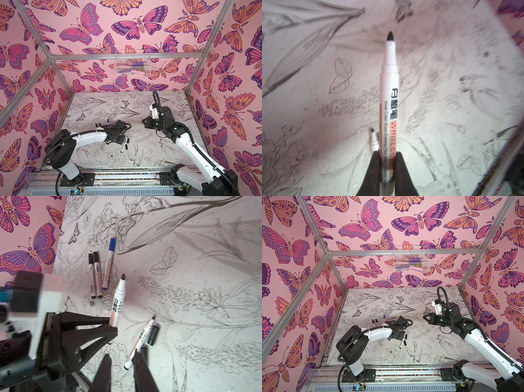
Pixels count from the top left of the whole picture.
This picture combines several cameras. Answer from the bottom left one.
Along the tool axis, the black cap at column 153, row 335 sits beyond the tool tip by 14.5 cm.
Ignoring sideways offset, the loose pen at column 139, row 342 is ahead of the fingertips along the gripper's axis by 14.8 cm.
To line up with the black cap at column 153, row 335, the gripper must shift right.
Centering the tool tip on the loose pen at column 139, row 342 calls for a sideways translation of 4.0 cm right.
